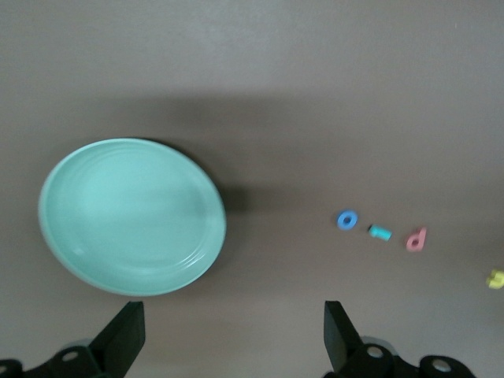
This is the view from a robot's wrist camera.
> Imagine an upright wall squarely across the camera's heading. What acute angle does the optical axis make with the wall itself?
22°
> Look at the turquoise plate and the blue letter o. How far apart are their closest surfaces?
141 mm
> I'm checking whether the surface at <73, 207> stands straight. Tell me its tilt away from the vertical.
69°
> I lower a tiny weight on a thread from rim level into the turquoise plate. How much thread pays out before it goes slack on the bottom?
23 mm
